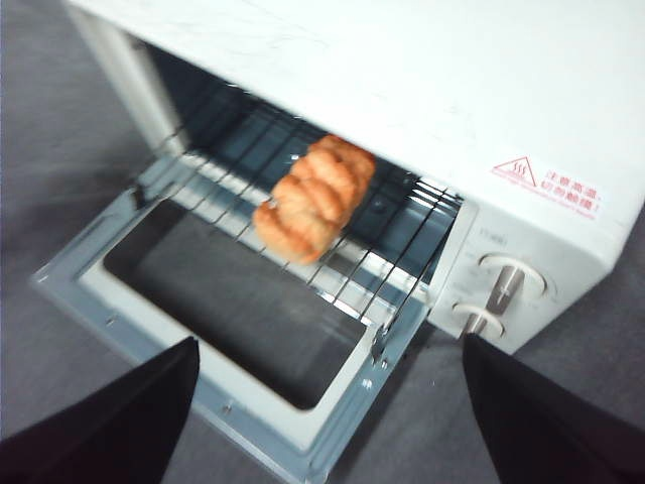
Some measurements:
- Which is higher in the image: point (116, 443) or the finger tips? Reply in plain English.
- The finger tips are higher in the image.
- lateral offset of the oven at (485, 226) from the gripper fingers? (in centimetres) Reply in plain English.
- Taken left-right from the claw, the oven at (485, 226) is located 7.7 cm right.
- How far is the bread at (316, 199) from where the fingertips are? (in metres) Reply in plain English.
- The straight-line distance between the gripper tips and the bread at (316, 199) is 0.193 m.
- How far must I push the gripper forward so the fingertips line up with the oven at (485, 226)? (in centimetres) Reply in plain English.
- To be level with the oven at (485, 226), the gripper must still advance 11.2 cm.
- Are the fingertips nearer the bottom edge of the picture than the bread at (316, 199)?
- Yes.
